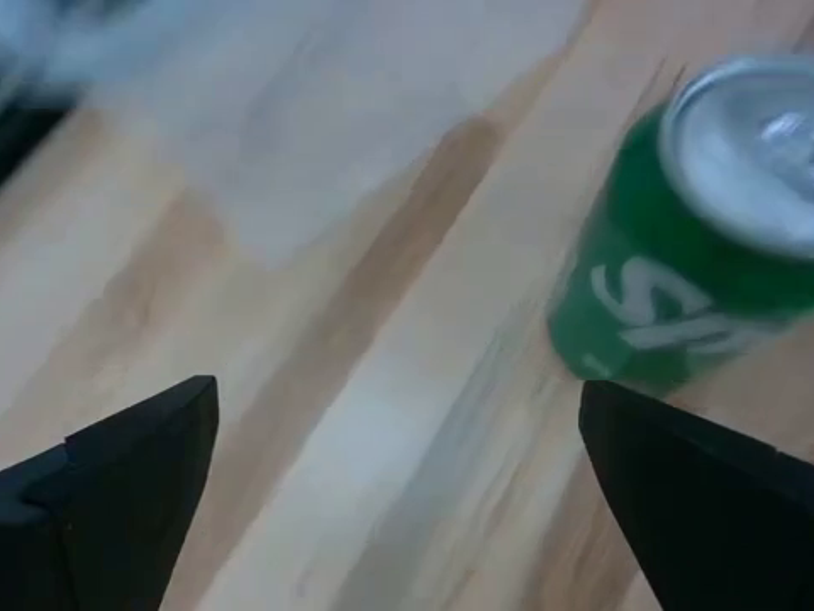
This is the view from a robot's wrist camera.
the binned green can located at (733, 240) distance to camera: 5 inches.
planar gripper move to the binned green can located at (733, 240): Right 3 inches, up 1 inch.
